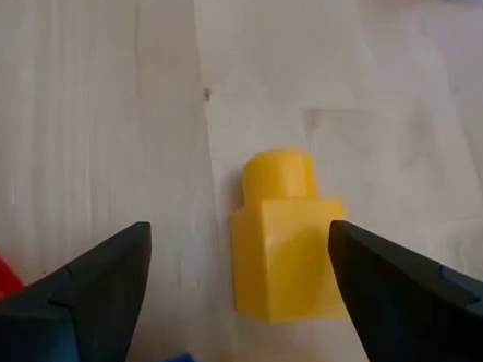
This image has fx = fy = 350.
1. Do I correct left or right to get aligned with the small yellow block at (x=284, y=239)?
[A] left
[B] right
[B]
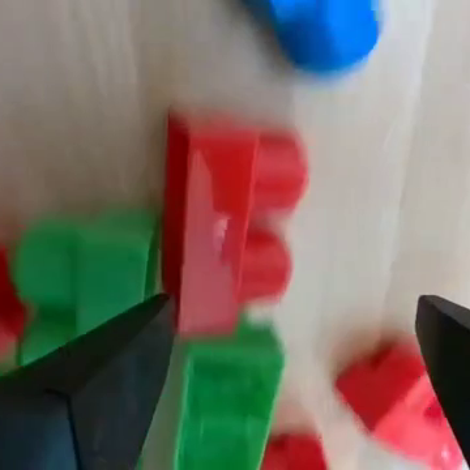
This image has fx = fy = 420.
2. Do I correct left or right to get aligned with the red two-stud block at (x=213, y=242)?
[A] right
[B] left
[B]
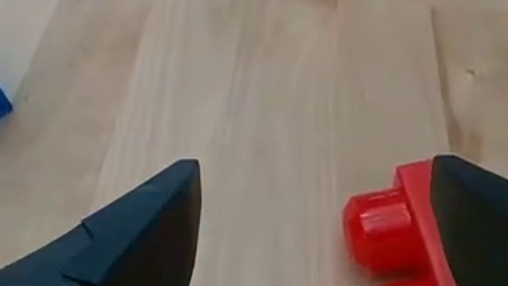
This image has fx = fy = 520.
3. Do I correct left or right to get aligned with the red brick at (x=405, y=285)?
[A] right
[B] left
[A]
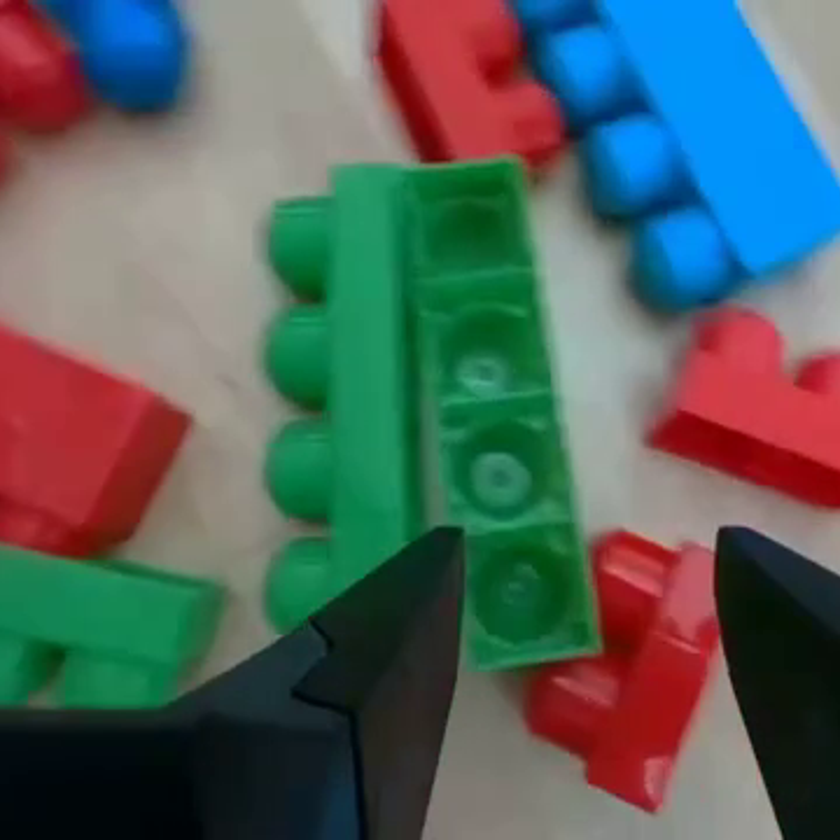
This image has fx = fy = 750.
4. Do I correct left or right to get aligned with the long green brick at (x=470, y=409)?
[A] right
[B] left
[B]
